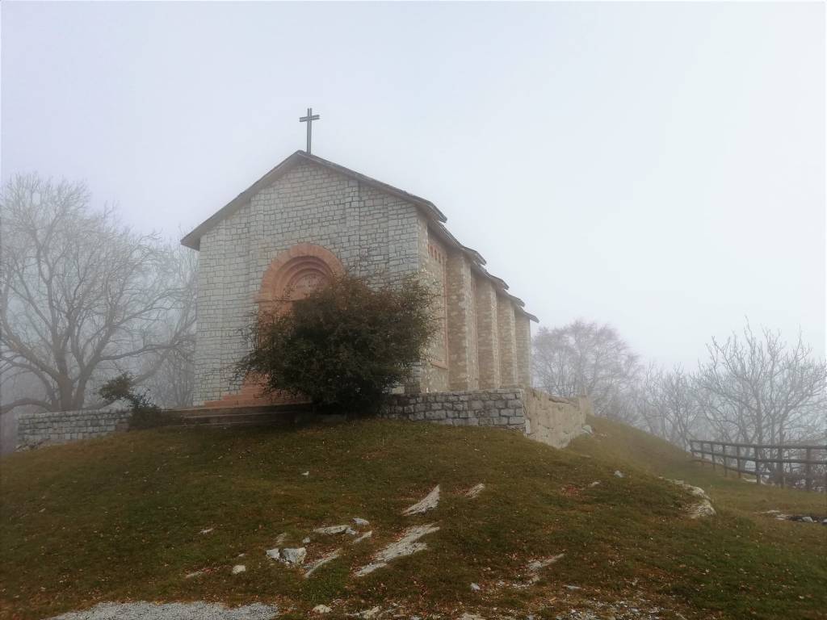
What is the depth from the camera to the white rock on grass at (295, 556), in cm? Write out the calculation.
Edges: (281, 555), (307, 554)
Real size across the line of sight ~ 32.0 cm
Size in pixels = sqrt((307 - 281)**2 + (555 - 554)**2) = 26 px
Focal length ~ 610 px
Distance = focal length * real size / size in pixels = 610 * 32.0 / 26 = 750.8 cm
